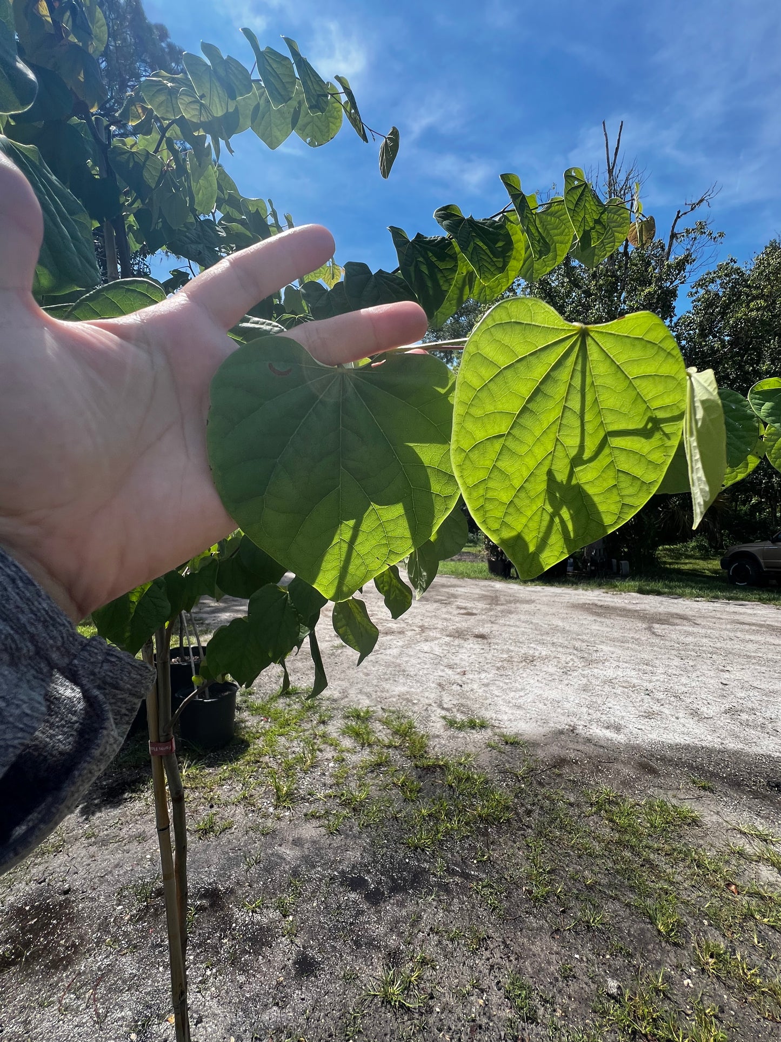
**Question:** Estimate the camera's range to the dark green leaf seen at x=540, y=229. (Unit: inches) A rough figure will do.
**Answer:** 22 inches

